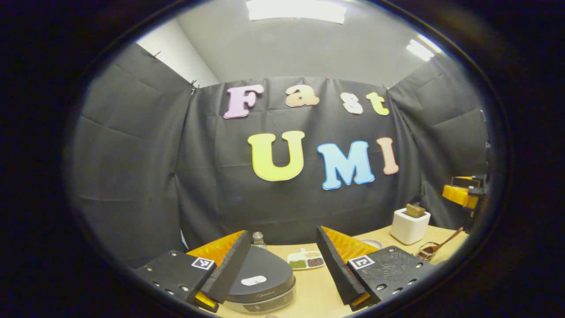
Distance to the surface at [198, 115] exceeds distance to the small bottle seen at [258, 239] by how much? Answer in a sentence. My estimate is 40.5cm.
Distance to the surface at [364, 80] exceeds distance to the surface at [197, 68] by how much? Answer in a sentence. My estimate is 42.3cm.
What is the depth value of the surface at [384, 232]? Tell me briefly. 63.9cm or so.
